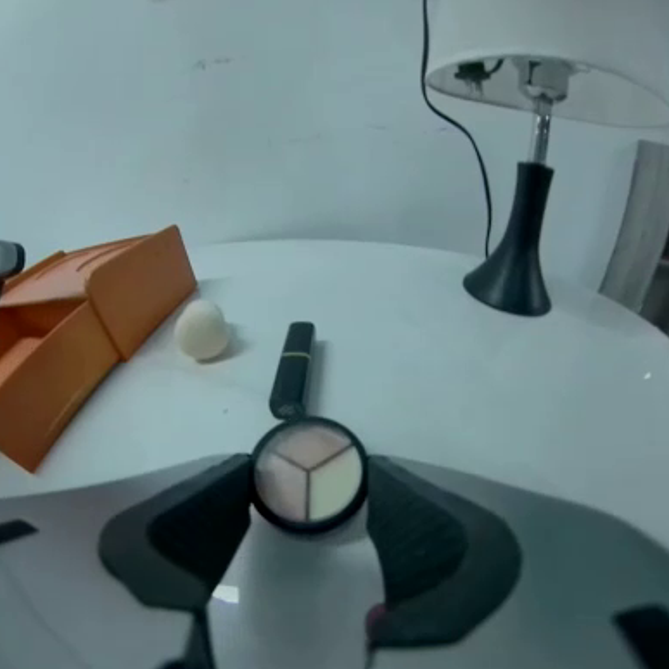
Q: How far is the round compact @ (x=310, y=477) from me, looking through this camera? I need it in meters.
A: 0.097
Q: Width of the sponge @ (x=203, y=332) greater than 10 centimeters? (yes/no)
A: No.
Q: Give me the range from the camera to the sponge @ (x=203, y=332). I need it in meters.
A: 0.186
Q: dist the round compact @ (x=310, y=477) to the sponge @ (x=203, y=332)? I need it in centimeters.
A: 13.2
